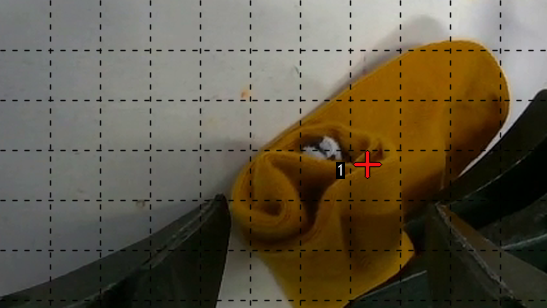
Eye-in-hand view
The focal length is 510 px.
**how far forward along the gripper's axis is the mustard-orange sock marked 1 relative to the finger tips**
1.0 cm

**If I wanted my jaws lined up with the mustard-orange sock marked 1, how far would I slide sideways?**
Right: 1.2 cm

